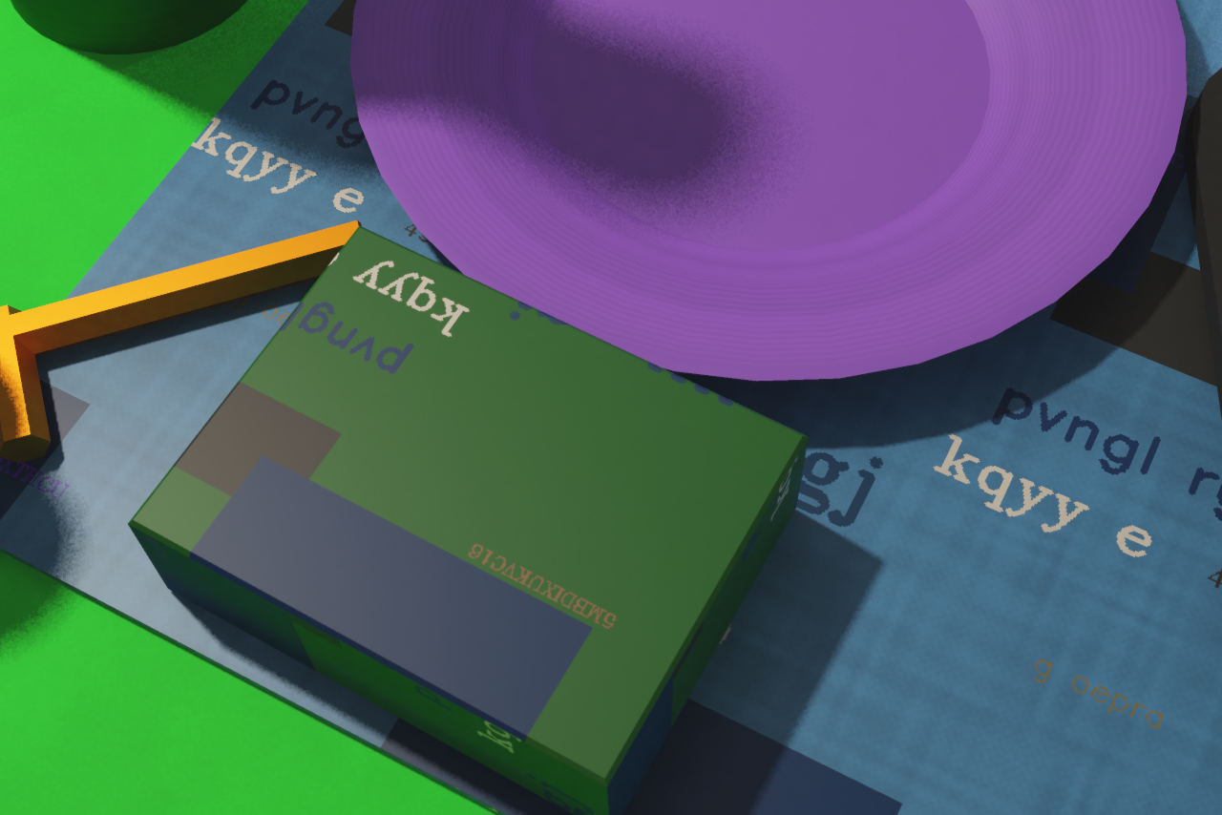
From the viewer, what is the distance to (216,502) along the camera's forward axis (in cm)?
27.1

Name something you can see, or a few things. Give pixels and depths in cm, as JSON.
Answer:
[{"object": "box", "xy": [477, 519], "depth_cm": 26.8}]

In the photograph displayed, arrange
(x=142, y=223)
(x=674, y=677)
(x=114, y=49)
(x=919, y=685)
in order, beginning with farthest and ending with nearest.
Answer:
(x=114, y=49) → (x=142, y=223) → (x=919, y=685) → (x=674, y=677)

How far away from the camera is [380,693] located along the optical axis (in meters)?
0.27

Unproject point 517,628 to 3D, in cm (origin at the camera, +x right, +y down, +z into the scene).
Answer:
(-1.4, 3.4, 25.9)

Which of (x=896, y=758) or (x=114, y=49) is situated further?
(x=114, y=49)

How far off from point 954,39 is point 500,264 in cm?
11.1

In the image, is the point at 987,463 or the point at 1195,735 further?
the point at 987,463

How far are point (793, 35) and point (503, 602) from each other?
5.89 inches

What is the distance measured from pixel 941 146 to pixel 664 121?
0.06 meters

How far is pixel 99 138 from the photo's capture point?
0.35 m

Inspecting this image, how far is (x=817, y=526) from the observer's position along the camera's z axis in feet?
0.97

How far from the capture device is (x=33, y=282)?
32.9 cm

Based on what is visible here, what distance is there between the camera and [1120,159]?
0.32 metres

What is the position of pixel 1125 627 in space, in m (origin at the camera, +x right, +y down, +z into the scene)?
(0.088, 0.038, 0.287)

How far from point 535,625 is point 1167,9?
0.18m

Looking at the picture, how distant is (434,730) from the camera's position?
274mm

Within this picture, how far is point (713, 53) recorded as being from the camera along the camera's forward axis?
0.35 m
